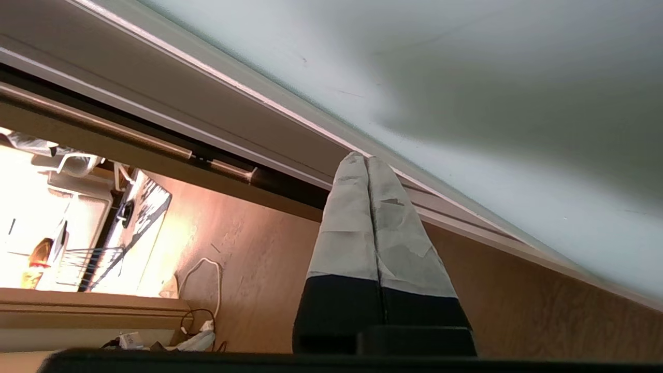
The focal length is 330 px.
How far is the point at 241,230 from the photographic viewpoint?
1723 mm

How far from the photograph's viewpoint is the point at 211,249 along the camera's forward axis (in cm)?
191.1

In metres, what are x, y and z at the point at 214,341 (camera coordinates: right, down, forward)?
(-0.565, 0.740, 1.587)

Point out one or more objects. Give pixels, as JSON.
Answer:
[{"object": "sliding wardrobe door", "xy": [466, 77]}]

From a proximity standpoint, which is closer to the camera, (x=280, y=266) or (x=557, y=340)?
(x=557, y=340)

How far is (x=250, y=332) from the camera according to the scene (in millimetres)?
1397

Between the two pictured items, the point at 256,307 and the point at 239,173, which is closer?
the point at 239,173

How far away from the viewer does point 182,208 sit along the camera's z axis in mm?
2505

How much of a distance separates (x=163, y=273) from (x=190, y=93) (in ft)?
6.593

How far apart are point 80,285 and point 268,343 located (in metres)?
3.081

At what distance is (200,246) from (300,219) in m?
0.973

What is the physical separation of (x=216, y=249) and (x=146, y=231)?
4.642 ft

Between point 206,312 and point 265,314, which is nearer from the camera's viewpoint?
point 265,314

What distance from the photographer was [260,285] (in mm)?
1441

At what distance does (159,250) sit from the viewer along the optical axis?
255.2cm

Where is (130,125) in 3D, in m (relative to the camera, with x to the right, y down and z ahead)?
(-0.474, -0.145, 0.777)

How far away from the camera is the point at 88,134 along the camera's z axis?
717 mm

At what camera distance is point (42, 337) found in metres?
1.465
